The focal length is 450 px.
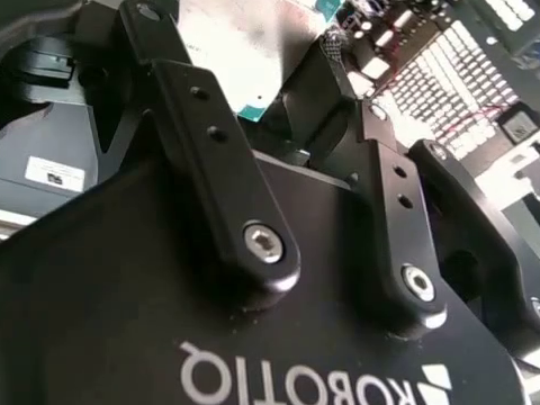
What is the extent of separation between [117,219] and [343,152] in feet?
0.23

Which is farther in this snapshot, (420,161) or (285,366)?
(420,161)

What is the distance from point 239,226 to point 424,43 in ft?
0.96

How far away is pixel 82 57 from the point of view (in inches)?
4.18

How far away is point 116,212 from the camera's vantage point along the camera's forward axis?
7.1 cm

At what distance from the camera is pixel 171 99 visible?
8.4cm

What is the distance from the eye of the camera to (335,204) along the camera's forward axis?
9.7cm

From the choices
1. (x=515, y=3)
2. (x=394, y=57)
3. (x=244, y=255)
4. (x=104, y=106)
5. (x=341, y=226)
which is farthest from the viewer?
(x=394, y=57)

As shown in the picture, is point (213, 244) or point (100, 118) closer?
point (213, 244)

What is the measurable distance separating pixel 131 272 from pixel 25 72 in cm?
7.0

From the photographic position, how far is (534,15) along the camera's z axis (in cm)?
22.9

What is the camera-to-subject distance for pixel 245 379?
63 millimetres

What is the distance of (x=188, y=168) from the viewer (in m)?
0.08

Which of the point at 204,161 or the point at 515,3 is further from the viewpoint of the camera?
the point at 515,3

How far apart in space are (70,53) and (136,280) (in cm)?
6.8

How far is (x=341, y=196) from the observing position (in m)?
0.10

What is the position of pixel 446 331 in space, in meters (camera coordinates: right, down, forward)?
(0.033, 0.024, 0.086)

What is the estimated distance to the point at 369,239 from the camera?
0.296 feet

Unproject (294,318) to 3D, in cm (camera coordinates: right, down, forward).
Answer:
(0.4, 1.8, 7.3)

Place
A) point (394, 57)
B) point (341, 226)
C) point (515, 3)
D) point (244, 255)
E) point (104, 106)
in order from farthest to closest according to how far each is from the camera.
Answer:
point (394, 57), point (515, 3), point (104, 106), point (341, 226), point (244, 255)

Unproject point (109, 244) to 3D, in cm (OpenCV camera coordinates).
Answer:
(-2.4, 0.6, 6.7)

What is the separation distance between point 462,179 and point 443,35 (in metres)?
0.22
